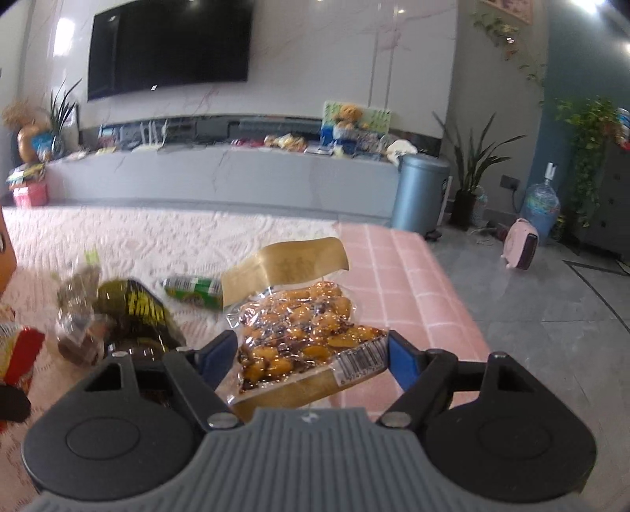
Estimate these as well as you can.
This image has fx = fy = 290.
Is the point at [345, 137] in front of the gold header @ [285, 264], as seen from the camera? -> no
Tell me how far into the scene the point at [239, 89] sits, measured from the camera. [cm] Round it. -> 151 centimetres
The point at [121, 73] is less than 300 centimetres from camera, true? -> yes
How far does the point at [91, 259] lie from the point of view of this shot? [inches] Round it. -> 8 inches
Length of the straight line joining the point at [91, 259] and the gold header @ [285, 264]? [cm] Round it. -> 19 centimetres
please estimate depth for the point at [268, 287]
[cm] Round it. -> 17 centimetres
